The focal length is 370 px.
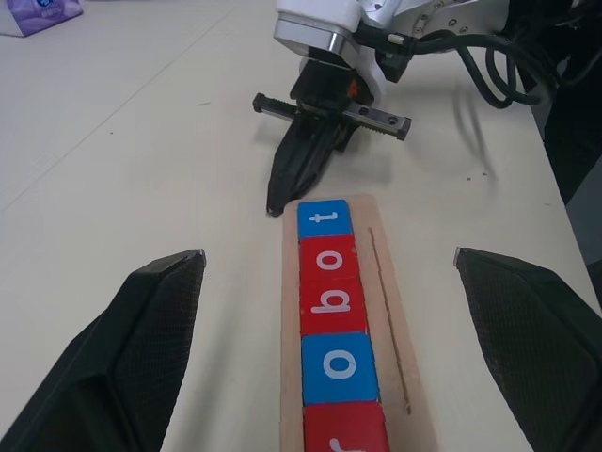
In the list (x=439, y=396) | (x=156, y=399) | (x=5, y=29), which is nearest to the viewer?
(x=156, y=399)

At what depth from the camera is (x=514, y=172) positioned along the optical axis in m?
0.259

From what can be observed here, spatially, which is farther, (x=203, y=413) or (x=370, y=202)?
(x=370, y=202)

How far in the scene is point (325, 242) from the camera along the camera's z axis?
0.198 meters

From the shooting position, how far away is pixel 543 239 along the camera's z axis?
0.217 meters

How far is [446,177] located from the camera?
256 millimetres

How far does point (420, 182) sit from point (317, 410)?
6.73 inches

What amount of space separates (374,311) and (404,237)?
0.063m

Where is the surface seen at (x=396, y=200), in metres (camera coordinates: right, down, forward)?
(0.061, -0.018, 0.241)

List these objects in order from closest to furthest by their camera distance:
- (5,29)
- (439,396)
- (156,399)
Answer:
(156,399) < (439,396) < (5,29)

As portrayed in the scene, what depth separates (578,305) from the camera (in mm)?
66

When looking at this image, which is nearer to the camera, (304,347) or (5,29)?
(304,347)

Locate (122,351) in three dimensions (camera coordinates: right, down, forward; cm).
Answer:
(-3.0, 2.1, 6.1)

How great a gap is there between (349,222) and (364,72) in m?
0.102

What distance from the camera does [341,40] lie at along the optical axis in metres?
0.204

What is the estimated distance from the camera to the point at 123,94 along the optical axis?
0.386 metres

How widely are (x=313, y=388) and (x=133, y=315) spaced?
3.81 inches

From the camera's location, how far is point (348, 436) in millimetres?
129

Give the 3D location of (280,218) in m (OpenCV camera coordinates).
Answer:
(-0.013, -0.006, 0.232)

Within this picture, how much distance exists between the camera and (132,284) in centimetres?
7.4

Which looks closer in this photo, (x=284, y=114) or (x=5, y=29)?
(x=284, y=114)

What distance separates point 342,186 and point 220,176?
0.089 meters

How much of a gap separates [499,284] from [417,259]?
0.393ft
